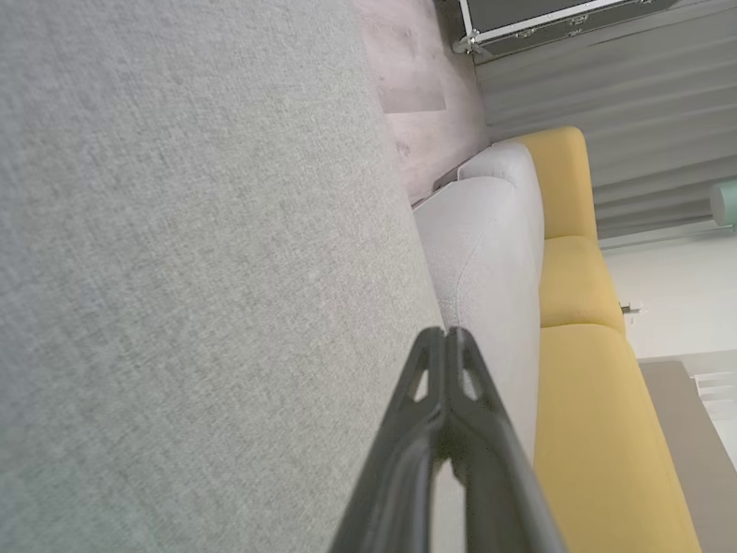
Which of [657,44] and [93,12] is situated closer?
[93,12]

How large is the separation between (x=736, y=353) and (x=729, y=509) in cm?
85.0

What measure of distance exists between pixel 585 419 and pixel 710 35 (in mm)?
3090

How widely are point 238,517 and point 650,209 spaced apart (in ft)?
12.57

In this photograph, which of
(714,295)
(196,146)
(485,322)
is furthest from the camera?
(714,295)

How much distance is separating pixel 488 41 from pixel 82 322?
8.725ft

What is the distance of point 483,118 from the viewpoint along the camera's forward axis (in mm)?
3210

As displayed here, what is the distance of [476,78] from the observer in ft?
10.55

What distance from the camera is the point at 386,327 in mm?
284

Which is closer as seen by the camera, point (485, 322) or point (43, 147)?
point (43, 147)

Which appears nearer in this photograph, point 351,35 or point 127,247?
point 127,247

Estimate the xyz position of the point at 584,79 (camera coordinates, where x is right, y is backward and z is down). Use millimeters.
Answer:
(1518, -3105, -1407)

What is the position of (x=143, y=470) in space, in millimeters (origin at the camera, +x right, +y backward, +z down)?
(-62, -133, 54)

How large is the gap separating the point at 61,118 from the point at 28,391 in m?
0.07

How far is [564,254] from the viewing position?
7.600 ft

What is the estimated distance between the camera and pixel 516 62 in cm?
322.0

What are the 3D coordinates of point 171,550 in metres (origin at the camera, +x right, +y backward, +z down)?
(-0.057, -0.135, 0.079)

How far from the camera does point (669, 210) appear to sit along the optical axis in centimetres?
319.1

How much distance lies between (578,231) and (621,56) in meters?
1.39

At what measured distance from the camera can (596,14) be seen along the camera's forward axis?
2.21 m

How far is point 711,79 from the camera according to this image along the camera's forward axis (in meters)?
2.83

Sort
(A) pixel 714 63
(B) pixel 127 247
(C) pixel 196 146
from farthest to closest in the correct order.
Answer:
(A) pixel 714 63, (C) pixel 196 146, (B) pixel 127 247

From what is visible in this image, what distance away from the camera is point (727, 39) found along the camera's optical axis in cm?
273.0
